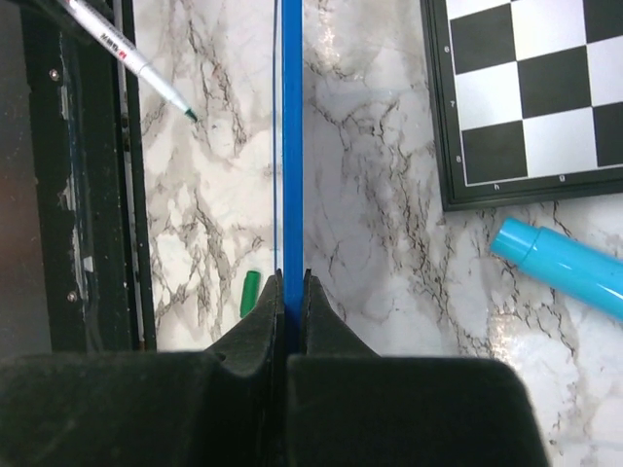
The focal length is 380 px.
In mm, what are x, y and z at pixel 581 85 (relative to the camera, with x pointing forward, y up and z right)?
(218, 87, 154)

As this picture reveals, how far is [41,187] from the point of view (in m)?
0.427

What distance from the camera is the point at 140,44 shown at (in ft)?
1.197

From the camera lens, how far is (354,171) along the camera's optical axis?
0.293 m

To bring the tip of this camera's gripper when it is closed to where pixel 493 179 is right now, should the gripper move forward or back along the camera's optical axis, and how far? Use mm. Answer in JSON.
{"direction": "forward", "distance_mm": 90}

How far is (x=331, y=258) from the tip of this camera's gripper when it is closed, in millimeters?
157

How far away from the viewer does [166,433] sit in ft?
0.103

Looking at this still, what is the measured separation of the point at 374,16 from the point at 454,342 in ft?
0.809

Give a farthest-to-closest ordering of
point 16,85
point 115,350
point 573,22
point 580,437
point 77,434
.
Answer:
point 16,85
point 115,350
point 580,437
point 573,22
point 77,434

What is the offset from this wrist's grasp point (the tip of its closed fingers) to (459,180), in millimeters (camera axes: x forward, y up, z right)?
(98, 55, 100)

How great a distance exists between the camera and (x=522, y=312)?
25.7 cm

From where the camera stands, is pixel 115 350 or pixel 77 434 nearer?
pixel 77 434

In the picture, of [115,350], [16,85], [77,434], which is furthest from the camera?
[16,85]

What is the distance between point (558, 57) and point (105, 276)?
1.421ft

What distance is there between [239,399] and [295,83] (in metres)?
0.086

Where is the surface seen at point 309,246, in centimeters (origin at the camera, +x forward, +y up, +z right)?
(31.2, -0.9, -0.4)

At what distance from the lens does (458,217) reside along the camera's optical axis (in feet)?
0.879

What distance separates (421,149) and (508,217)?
76 millimetres

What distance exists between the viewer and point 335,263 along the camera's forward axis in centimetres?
30.4

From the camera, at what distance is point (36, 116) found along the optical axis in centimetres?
42.2

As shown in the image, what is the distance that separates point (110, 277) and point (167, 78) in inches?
8.33

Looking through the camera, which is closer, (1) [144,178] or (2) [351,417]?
(2) [351,417]

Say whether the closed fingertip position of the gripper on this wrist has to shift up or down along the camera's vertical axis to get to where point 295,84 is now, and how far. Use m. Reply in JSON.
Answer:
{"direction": "up", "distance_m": 0.062}

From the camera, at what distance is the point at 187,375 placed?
0.114ft

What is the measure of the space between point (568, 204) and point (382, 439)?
0.266 meters

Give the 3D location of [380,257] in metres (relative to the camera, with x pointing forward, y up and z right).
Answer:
(0.291, -0.017, 0.050)

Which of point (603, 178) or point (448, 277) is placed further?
point (448, 277)
